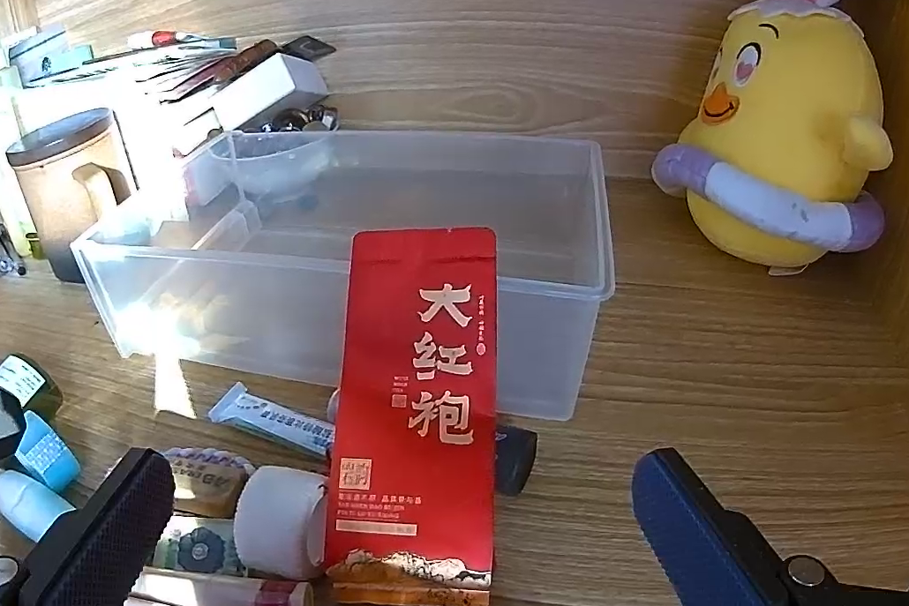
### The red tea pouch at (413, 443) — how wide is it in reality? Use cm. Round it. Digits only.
5

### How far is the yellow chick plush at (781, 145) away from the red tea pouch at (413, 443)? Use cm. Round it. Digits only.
25

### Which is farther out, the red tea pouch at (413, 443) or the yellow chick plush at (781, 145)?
yellow chick plush

